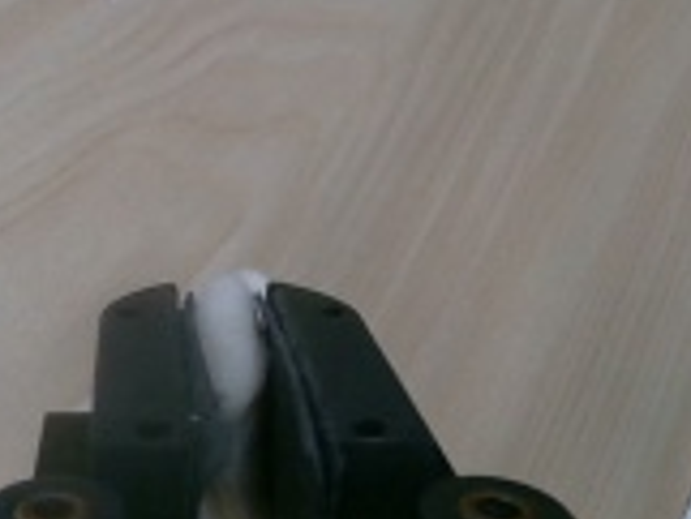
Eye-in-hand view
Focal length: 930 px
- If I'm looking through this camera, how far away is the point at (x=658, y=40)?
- 28.3 centimetres
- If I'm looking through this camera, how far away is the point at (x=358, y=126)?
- 20.4 centimetres
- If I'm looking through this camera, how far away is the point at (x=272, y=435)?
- 9.7 centimetres
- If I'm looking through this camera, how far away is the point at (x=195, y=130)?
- 17.9 centimetres
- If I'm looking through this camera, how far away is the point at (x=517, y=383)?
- 19.1 centimetres
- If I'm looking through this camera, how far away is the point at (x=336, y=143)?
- 19.8 centimetres
